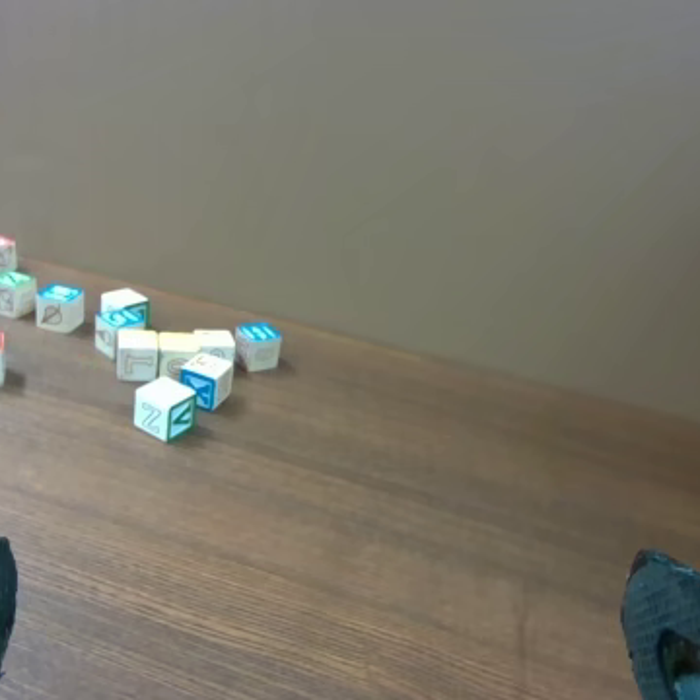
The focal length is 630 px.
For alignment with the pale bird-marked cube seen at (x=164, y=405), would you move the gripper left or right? left
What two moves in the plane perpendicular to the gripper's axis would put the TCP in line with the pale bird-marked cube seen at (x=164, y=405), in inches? left by 4.2 in; down by 5.4 in
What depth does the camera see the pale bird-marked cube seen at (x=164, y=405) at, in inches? approximately 16.6 in
